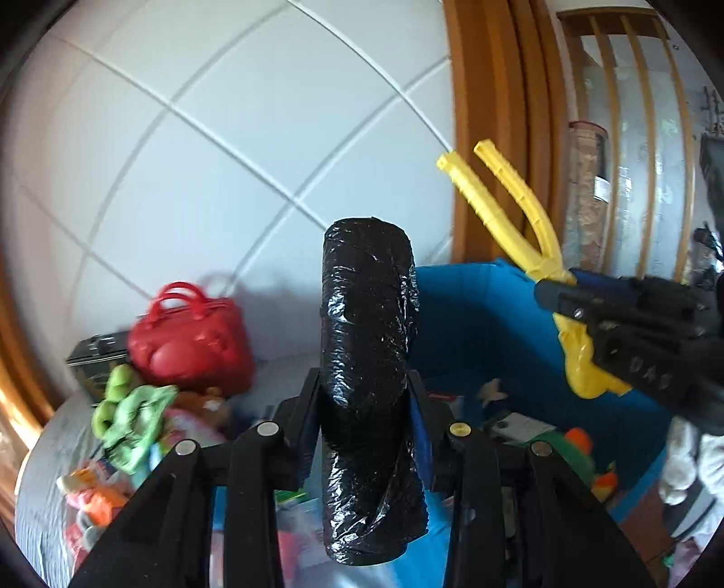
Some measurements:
Q1. Not the pixel distance, the real one: how far is the spot at (218, 353) from the spot at (555, 120)? Tell me briefly.
A1. Roughly 1.177m.

Q2. What's the distance to the spot at (225, 92) from the camera position? Tell me briefly.
A2. 0.421m or so.

Q3. Need depth of the spot at (594, 239) from the camera. Tell me briefly.
A3. Looks like 0.790m.

